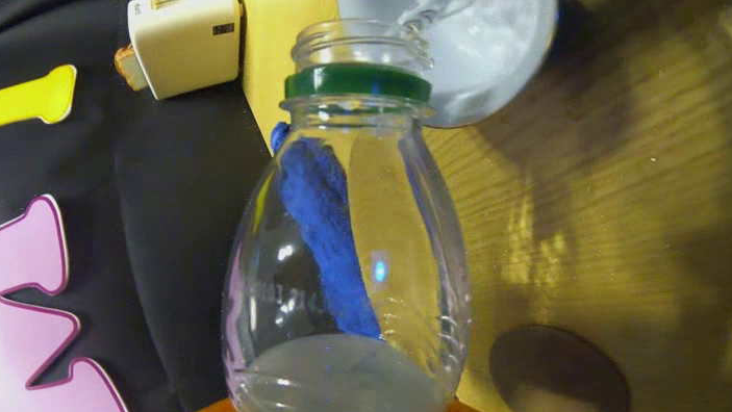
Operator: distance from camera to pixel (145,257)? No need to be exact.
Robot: It's 12 inches away.
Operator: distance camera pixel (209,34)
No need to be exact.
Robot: Roughly 14 inches from the viewpoint.
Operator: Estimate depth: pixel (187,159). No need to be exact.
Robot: About 15 inches from the camera.
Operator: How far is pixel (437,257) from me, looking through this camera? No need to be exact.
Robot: Close to 3 inches.
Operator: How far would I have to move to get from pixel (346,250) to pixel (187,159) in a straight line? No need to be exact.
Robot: About 16 inches, straight-line.
